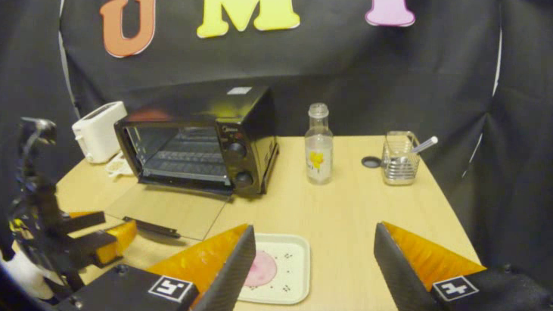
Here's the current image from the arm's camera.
Would you say the tray located at <288, 280> is behind pixel <316, 237>, depth-wise, from the camera's view? (yes/no) Answer: no
How far does pixel <307, 144> lie from the point of view of this shot? Round it. Write numbers in words. Answer: fifty centimetres
Tell me how much more distant pixel <352, 273> is than pixel <197, 259>. Round it. Write numbers in words. Answer: twenty-two centimetres
Measure pixel <117, 172> to pixel <207, 274>, straight line. Round it. Write numbers in words. Answer: seventy-one centimetres
distance from pixel <256, 289> to the tray located at <288, 280>? Round it. Write numbers in words. Answer: five centimetres
the depth at pixel <207, 274>? Round it. Write numbers in words. Answer: nine centimetres
How far does pixel <117, 172> lie from the point of view of this shot? Round it. Write numbers in words. Answer: sixty-three centimetres
Could you estimate how far pixel <256, 289> is from the camera? Round it. Write numbers in words. Answer: thirty-one centimetres
